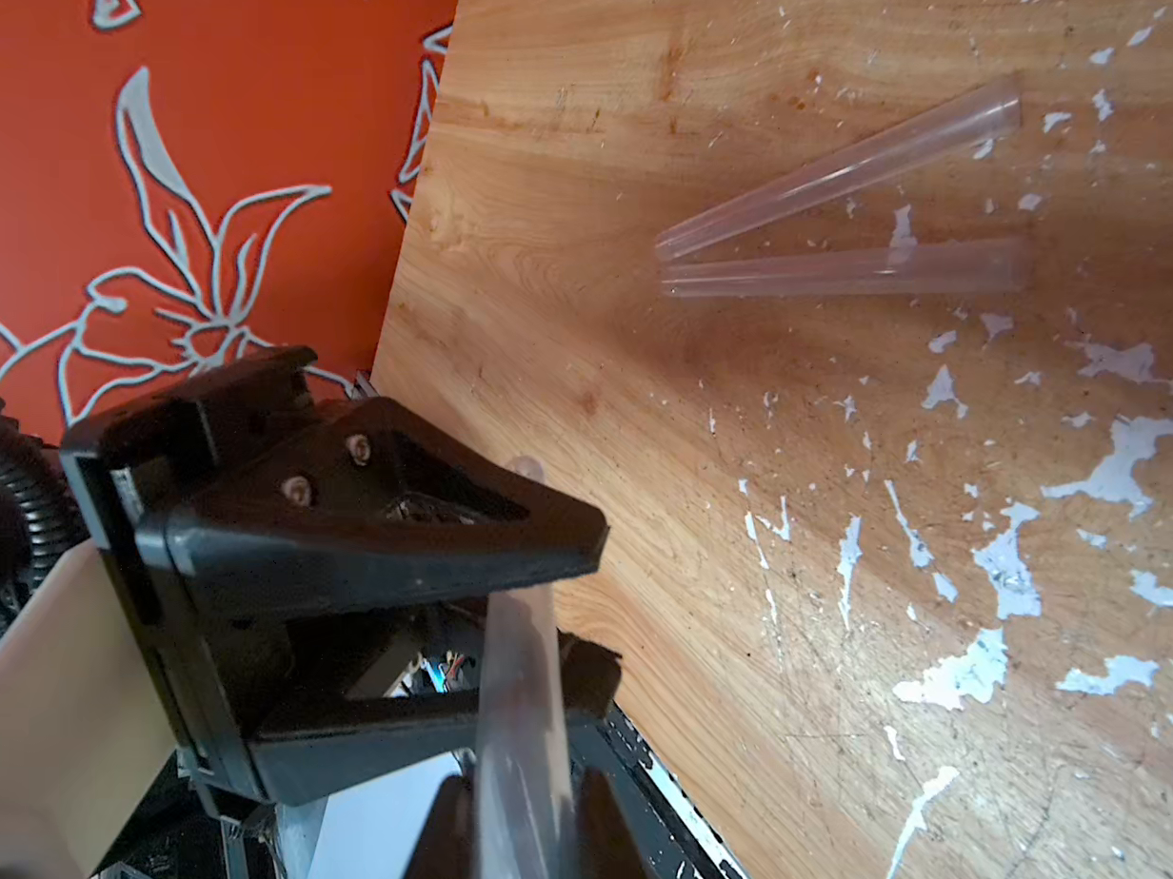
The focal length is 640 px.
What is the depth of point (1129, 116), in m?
0.178
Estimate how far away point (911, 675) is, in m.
0.211
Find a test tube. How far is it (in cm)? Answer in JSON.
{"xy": [975, 117], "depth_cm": 20.2}
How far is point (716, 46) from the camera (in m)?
0.311
